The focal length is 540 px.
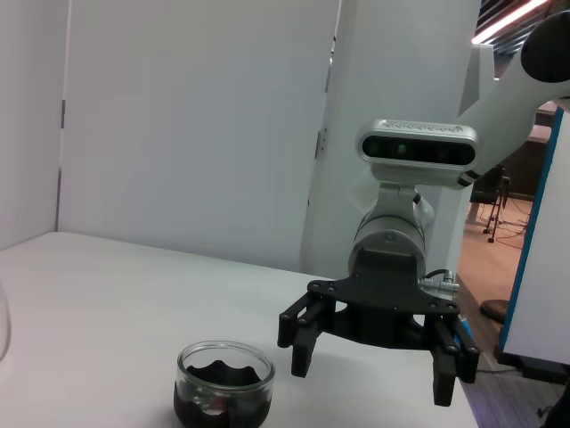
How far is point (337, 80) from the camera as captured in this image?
32.68 inches

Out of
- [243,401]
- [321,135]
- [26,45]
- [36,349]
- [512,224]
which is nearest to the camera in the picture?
[243,401]

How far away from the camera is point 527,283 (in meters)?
2.120

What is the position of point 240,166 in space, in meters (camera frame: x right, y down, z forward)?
(-0.060, -0.081, 0.851)

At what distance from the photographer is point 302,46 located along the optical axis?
31.97 inches

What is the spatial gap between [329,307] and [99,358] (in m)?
0.242

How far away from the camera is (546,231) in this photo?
2072 mm

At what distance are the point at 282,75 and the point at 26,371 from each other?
544mm

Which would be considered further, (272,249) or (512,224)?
(512,224)

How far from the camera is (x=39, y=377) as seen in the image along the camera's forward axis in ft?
1.488

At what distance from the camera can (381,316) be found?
1.158 ft

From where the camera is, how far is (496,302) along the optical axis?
2699 mm

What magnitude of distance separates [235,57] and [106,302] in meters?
0.411

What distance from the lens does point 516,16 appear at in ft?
12.062

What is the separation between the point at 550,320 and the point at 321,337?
185.5cm

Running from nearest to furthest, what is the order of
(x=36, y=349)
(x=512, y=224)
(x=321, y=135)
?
(x=36, y=349), (x=321, y=135), (x=512, y=224)

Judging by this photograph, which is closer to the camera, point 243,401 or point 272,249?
point 243,401

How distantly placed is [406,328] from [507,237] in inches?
177.66

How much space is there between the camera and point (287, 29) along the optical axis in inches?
31.79

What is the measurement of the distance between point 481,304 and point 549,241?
0.702 m

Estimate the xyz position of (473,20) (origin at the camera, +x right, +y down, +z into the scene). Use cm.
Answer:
(28.8, -29.2, 81.3)

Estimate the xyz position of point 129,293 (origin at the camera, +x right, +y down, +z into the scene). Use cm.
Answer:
(-18.2, 9.3, 66.1)

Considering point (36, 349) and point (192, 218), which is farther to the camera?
point (192, 218)
